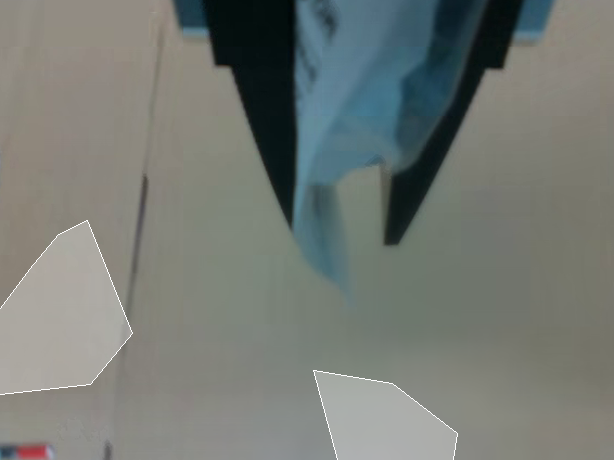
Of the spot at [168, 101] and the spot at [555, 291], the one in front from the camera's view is the spot at [555, 291].
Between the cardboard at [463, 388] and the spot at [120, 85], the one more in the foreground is the cardboard at [463, 388].
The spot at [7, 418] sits 25.9 centimetres from the camera.
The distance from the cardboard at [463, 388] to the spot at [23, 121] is 23.7 centimetres.
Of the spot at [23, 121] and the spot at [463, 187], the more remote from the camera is the spot at [23, 121].
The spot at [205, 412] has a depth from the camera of 24.3 centimetres.
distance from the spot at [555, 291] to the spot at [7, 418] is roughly 20.8 centimetres
